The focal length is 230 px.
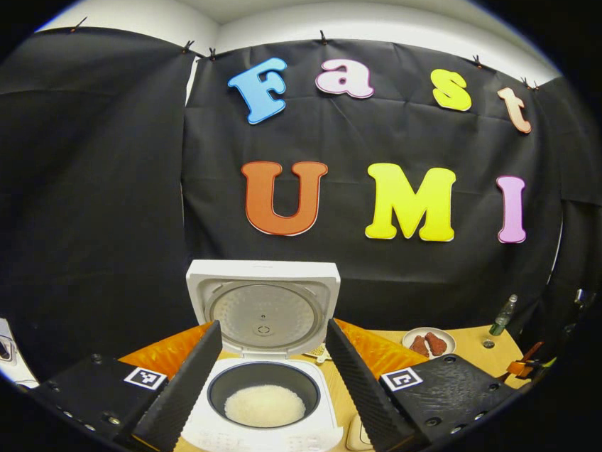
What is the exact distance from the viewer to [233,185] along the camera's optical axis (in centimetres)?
80.8

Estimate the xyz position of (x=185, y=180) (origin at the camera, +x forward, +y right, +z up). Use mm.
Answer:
(800, -455, 205)

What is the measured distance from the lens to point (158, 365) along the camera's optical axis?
0.241ft

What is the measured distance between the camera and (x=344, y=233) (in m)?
0.763

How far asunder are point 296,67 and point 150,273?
1085 mm

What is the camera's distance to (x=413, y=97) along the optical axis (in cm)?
63.4

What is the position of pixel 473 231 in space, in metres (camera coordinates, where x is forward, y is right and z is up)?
(0.645, 0.624, -0.022)

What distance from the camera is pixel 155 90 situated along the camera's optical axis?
0.594 meters

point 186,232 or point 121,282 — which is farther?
point 186,232

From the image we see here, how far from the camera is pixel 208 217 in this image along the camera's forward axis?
817 millimetres

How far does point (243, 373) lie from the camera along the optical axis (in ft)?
1.152

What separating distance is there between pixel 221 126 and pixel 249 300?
0.779 metres

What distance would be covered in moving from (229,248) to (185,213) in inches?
9.69

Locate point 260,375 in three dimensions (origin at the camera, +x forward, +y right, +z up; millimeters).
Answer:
(367, -77, -352)

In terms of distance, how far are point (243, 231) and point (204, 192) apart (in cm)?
22.7

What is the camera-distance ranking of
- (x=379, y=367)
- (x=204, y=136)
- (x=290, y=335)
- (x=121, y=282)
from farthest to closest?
(x=204, y=136) > (x=121, y=282) > (x=290, y=335) > (x=379, y=367)

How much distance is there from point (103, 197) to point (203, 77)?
0.736 m

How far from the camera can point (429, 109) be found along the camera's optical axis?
0.626 metres

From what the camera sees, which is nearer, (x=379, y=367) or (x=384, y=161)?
(x=379, y=367)

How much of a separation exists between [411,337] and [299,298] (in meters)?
0.515

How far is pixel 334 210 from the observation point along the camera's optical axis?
763 mm

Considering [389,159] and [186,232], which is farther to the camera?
[186,232]

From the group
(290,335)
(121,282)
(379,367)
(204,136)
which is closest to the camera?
(379,367)
